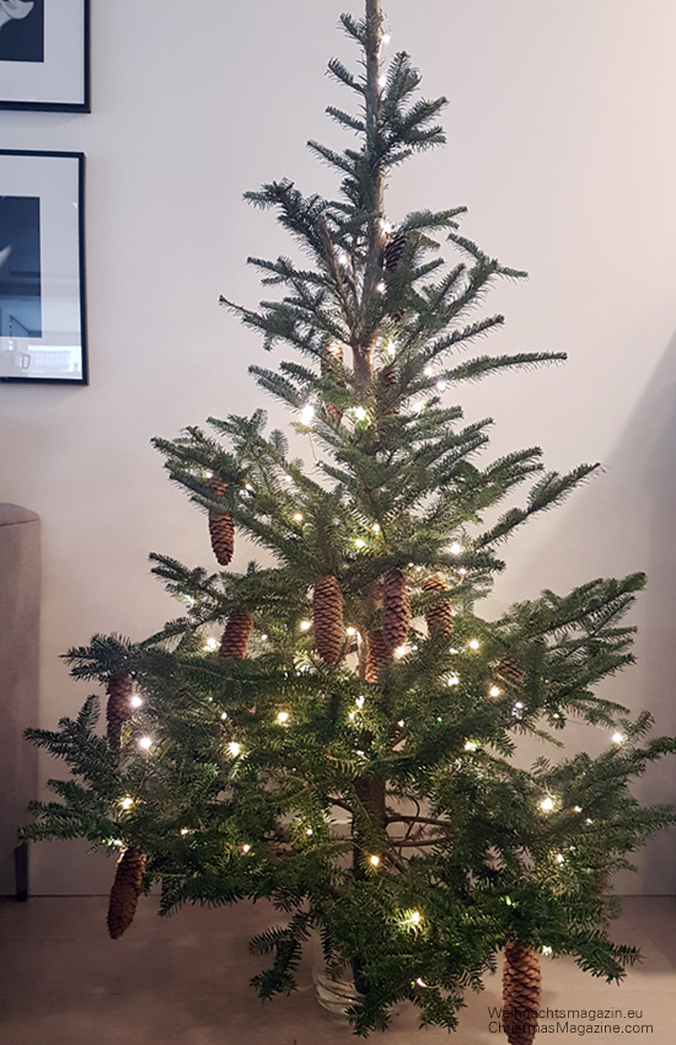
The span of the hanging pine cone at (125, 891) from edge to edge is 0.04 m.
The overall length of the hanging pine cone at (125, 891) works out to 0.13 m.
